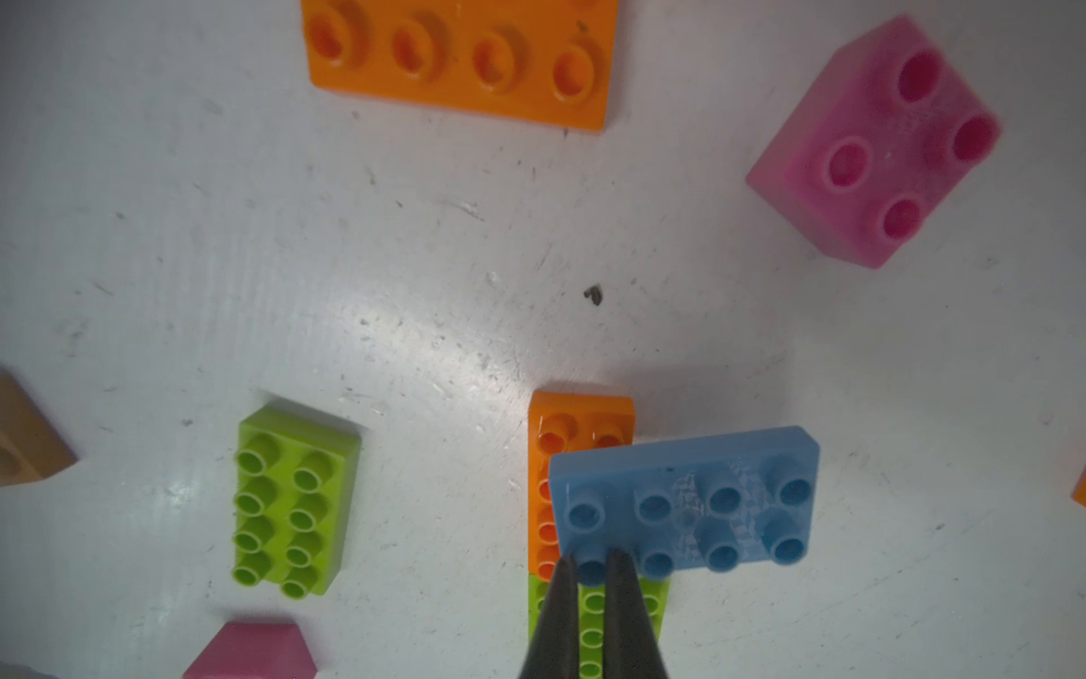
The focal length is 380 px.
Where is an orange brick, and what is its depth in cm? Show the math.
Pixel: (507, 57)
Endpoints: (309, 65), (611, 65)
Span in pixels = 611 − 309 = 302 px
True span ≈ 6.5 cm
Depth = focal length × true span / span in pixels = 380 × 6.5 / 302 = 8.2 cm
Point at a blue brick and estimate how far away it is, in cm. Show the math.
Pixel: (696, 503)
Endpoints: (681, 440), (696, 567)
Span in pixels = √((696 − 681)² + (567 − 440)²) = 128 px
True span ≈ 3.3 cm
Depth = focal length × true span / span in pixels = 380 × 3.3 / 128 = 9.8 cm
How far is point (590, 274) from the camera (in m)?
0.107
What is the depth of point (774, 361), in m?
0.116
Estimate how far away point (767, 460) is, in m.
0.096
